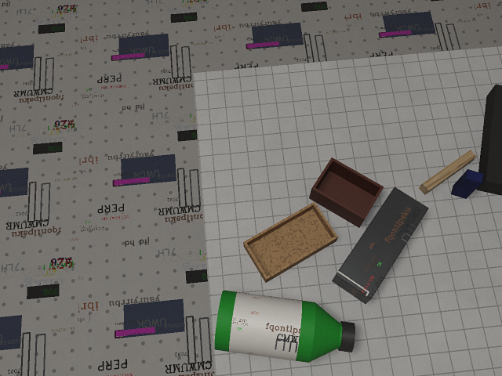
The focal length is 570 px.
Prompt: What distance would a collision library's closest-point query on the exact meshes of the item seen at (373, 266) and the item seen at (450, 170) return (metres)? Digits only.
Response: 0.026

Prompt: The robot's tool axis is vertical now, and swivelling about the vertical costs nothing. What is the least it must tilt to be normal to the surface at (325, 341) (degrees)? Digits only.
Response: 42

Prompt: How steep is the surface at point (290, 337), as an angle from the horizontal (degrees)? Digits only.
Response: 22

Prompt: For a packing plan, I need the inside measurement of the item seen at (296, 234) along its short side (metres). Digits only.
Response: 0.044

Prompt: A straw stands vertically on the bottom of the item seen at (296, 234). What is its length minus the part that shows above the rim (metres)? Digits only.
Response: 0.016

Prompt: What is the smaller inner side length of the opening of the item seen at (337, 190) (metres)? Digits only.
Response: 0.040

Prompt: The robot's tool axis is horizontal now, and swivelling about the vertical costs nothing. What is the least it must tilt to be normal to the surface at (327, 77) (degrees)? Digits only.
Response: 90

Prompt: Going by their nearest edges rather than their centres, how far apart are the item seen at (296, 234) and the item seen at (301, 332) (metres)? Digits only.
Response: 0.022

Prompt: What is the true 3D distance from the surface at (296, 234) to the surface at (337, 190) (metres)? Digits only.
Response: 0.074

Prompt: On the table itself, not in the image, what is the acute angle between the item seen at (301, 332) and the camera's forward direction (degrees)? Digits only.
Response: 82

